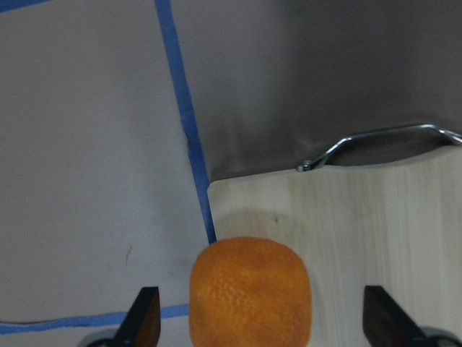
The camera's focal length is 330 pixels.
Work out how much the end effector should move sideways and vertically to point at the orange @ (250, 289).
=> Left 0.004 metres and up 0.003 metres
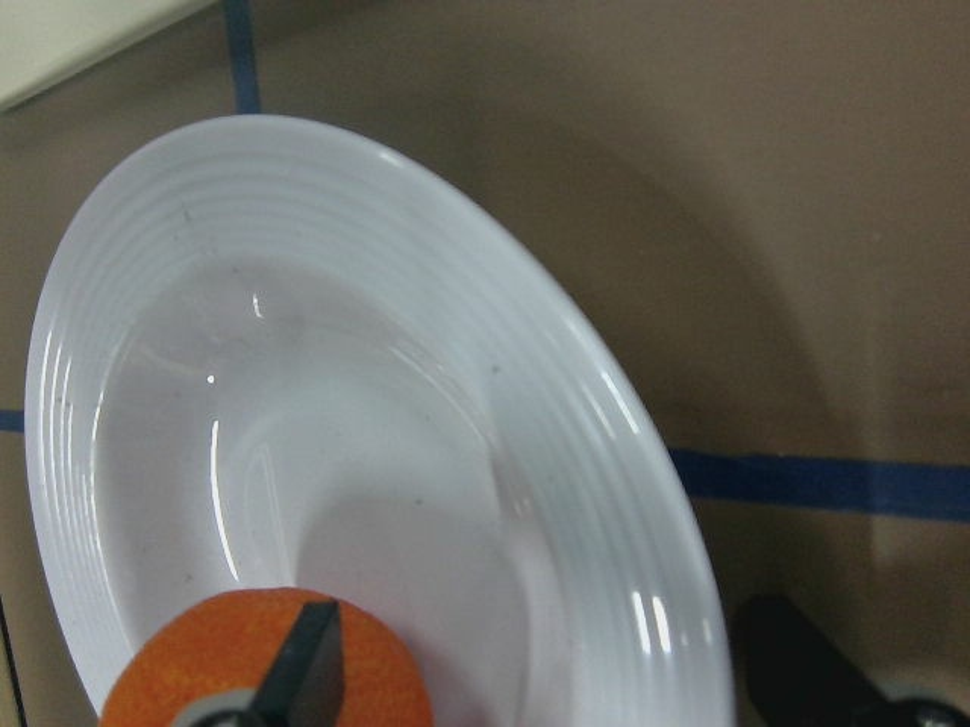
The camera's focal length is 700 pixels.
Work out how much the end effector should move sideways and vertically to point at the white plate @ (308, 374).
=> Left 0.059 metres and up 0.053 metres
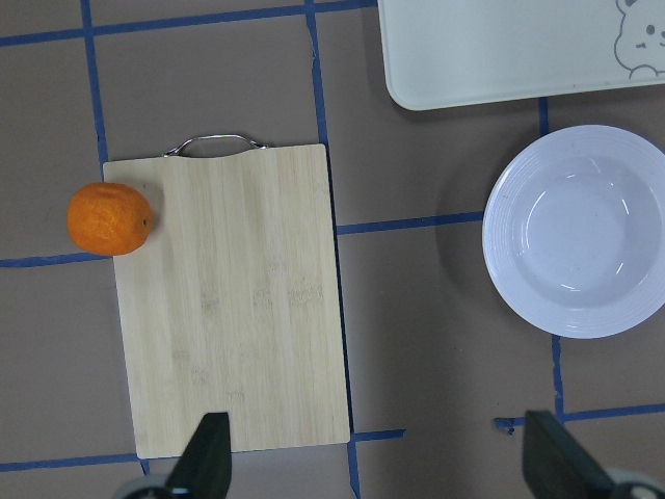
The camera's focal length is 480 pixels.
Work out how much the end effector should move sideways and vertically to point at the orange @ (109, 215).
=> Left 0.225 metres and up 0.060 metres
